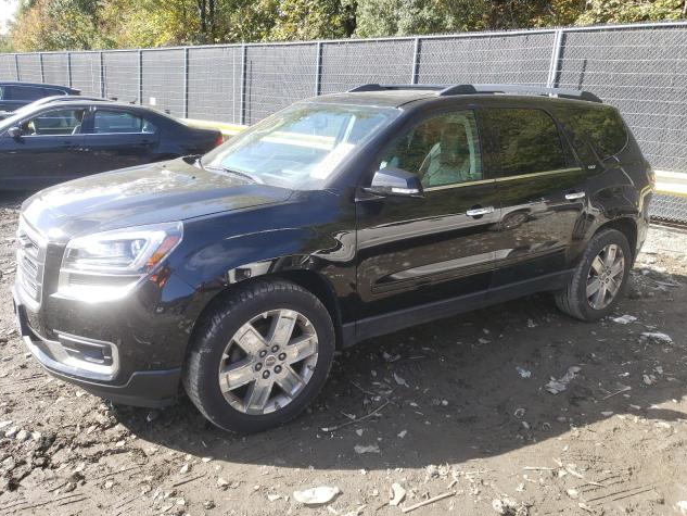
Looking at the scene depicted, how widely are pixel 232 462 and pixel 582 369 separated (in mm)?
2558

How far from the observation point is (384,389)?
3.80 m

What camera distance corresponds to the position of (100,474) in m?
2.91

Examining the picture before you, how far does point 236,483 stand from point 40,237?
159 cm

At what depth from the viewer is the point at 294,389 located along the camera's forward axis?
3.30 metres

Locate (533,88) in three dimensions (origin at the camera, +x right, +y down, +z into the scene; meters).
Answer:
(1.55, -1.38, 4.89)

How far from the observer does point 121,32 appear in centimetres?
3291

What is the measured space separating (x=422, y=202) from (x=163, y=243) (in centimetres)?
157

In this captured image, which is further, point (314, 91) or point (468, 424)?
point (314, 91)

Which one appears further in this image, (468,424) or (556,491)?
(468,424)

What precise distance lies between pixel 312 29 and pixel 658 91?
53.0 ft

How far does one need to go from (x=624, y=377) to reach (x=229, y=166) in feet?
10.1

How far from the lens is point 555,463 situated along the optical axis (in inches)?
124

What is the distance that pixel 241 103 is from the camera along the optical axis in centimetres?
1387

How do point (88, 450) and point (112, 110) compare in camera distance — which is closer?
point (88, 450)

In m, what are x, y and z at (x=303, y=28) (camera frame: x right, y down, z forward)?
(-1.48, -8.47, 22.18)

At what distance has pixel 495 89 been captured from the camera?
4697 mm

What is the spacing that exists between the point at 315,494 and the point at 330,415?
69 cm

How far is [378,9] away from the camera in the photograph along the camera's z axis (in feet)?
55.3

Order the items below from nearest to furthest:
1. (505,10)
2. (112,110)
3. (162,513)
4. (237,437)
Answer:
1. (162,513)
2. (237,437)
3. (112,110)
4. (505,10)

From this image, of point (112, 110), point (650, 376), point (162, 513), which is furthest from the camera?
point (112, 110)

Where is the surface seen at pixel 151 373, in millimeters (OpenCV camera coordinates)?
(-926, 555, 2894)

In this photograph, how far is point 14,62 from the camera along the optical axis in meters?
25.1
